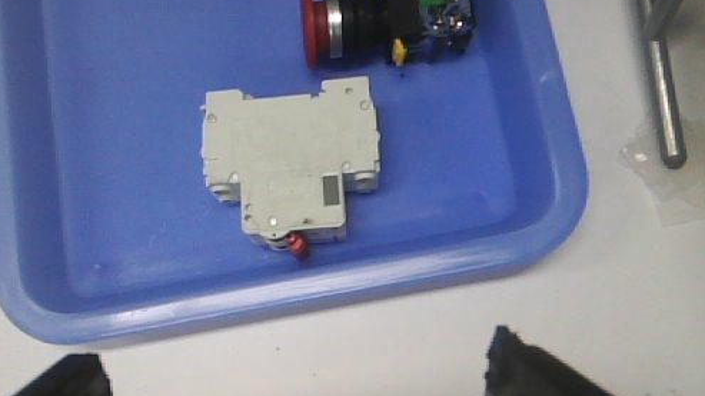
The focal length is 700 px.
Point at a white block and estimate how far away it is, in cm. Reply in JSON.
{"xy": [289, 155], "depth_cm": 30.4}
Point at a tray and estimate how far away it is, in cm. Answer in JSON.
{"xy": [97, 93], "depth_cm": 35.7}
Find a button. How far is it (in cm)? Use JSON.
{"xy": [389, 17], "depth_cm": 31.9}
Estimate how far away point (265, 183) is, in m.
0.30
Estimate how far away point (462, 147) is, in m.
0.33
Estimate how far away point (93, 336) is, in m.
0.30
